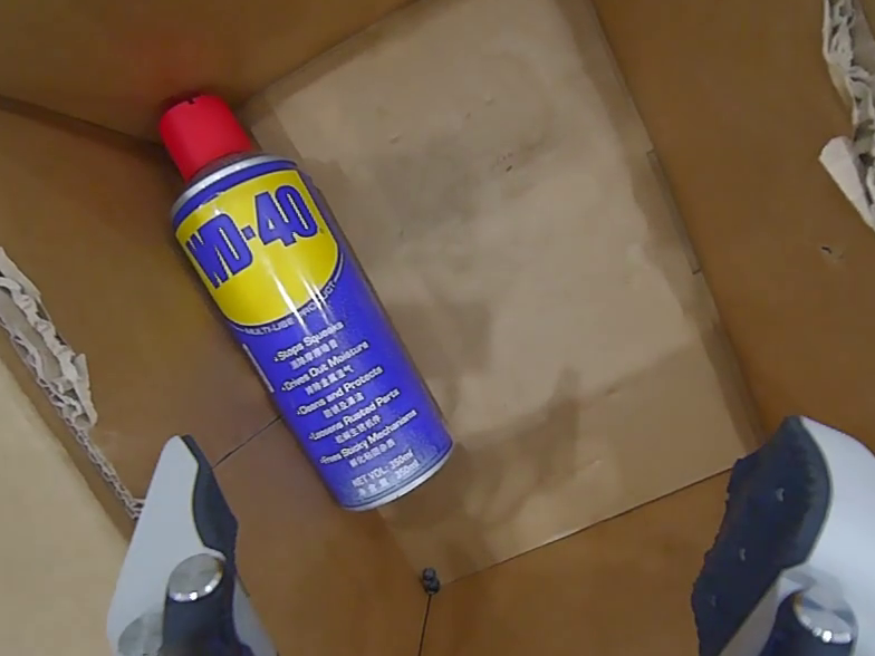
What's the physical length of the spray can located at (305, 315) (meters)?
Around 0.194 m.
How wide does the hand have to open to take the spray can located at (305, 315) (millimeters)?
Around 62 mm.
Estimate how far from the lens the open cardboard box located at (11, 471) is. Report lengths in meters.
Around 0.145 m.
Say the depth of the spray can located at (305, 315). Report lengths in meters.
Around 0.224 m.
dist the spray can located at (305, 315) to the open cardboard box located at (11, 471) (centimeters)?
Around 11.4 cm.
